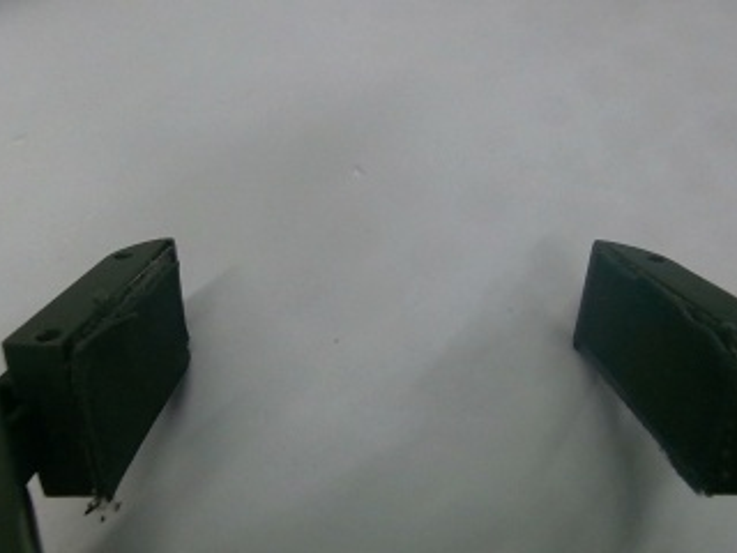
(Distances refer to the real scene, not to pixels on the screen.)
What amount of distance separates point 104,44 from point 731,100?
0.559 feet

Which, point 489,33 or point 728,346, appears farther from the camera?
point 489,33

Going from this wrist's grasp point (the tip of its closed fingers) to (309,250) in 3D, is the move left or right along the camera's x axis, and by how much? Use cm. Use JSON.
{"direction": "left", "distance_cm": 1.9}

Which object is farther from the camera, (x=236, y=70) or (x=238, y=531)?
(x=236, y=70)

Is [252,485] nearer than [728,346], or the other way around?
[728,346]

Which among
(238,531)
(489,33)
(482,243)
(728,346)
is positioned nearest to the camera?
(728,346)

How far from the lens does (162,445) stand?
9.3cm

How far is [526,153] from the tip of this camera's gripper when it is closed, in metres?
0.049

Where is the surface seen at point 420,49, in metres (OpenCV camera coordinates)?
(0.014, -0.063, 0.139)

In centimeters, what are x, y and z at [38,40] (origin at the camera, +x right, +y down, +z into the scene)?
(-9.2, -6.6, 13.4)

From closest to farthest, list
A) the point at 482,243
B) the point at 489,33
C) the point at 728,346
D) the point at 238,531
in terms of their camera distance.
the point at 728,346
the point at 238,531
the point at 482,243
the point at 489,33

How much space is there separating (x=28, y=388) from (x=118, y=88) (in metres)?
0.096

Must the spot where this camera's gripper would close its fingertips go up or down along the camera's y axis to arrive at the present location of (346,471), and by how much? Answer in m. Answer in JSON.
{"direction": "down", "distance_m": 0.034}

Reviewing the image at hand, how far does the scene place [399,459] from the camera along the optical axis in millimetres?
94

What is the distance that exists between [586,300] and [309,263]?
5.6 cm

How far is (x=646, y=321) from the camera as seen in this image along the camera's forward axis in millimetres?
77

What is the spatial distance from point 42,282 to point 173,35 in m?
0.078

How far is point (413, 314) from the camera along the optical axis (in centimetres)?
10.6

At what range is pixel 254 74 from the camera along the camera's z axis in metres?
0.132

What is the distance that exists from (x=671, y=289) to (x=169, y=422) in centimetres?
8.9

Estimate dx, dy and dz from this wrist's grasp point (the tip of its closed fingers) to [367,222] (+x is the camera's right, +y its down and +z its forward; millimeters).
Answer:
(-6, -14, 4)

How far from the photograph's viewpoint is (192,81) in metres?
0.130

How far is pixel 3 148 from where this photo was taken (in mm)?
118

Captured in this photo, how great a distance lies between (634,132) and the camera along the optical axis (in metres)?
0.130

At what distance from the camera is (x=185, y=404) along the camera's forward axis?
9.6 cm

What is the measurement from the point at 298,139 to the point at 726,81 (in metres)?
0.118

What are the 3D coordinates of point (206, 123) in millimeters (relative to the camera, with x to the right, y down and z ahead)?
(-41, -39, 125)
